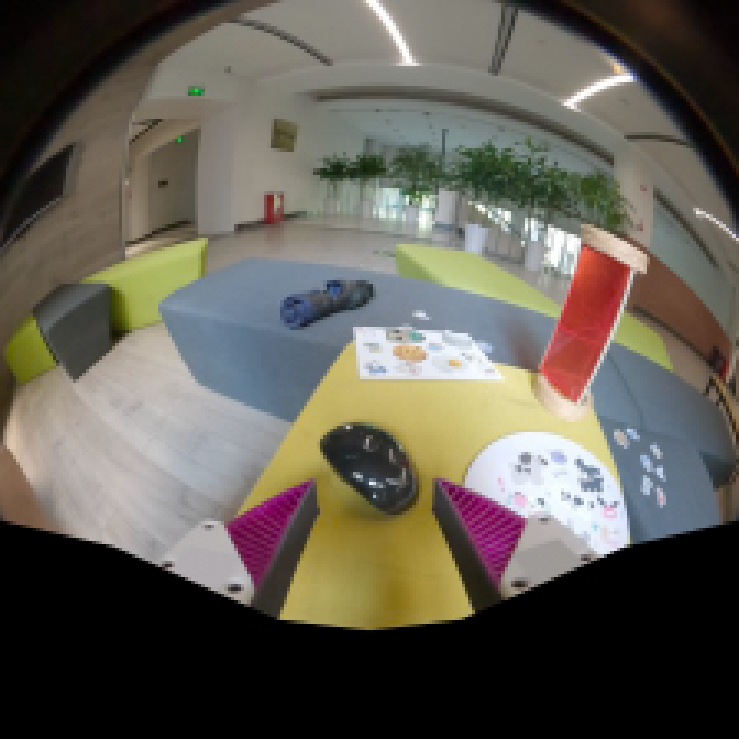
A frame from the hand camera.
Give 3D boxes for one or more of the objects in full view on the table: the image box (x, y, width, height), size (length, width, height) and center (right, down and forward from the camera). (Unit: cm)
black computer mouse: [320, 422, 99, 93]; [8.8, 5.1, 3.8]; [0.1, 8.7, 23.6] cm

